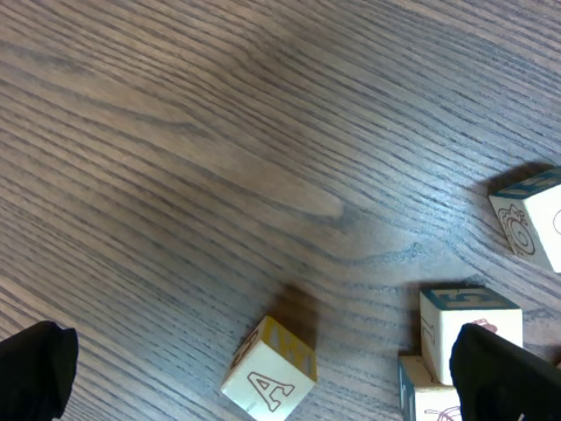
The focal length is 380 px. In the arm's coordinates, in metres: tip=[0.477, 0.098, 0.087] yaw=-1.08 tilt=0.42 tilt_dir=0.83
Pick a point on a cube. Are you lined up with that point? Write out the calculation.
Cube: at (558, 211)
Where the gripper would land: (274, 269)
Error right in the image ≈ 0.105 m
Error up in the image ≈ 0.033 m
Image right, in the arm's axes = (cos(yaw), sin(yaw)) = (cos(-1.08), sin(-1.08)) = (0.471, -0.882)
Image up, in the arm's axes = (-sin(yaw), cos(yaw)) = (0.882, 0.471)
Move = error right * image right + error up * image up = 0.105 * (0.471, -0.882) + 0.033 * (0.882, 0.471) = (0.079, -0.077) m
Target = tip + move = (0.477, 0.098) + (0.079, -0.077) = (0.556, 0.021) m
Length of the move = sqrt(0.079^2 + (-0.077)^2) = 0.110 m
Lined up (within 0.02 m)? 0.110 >= 0.02, so no
